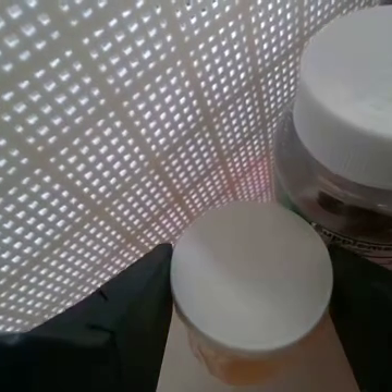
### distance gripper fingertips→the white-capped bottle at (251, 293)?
19 mm

